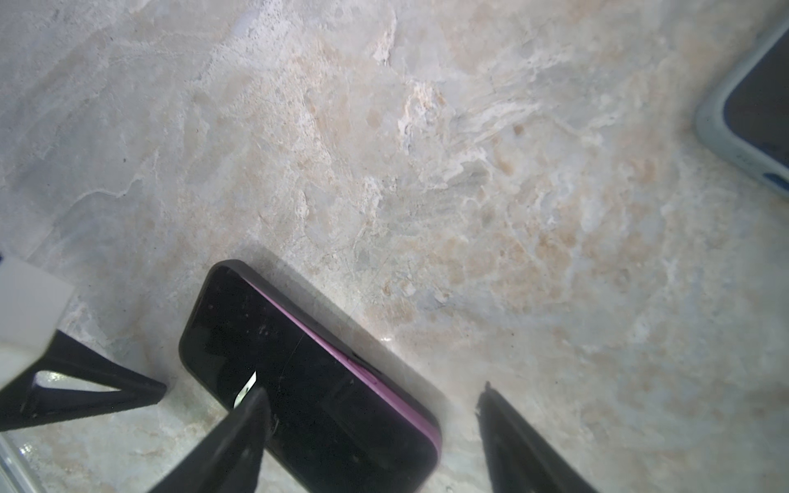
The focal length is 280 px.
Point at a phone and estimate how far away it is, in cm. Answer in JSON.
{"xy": [354, 435], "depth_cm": 13.8}
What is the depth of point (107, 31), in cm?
19.0
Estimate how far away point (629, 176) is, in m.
0.12
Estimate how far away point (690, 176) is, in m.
0.12
